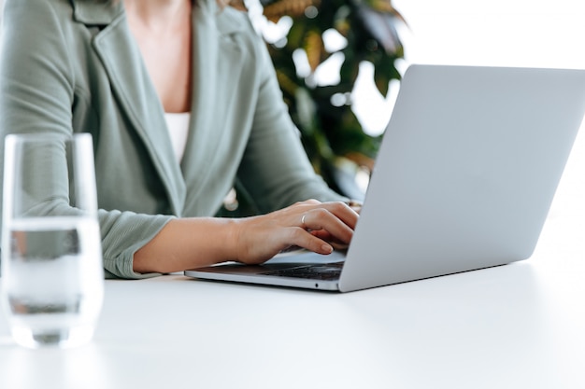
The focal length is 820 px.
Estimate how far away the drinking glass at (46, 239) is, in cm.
58.2
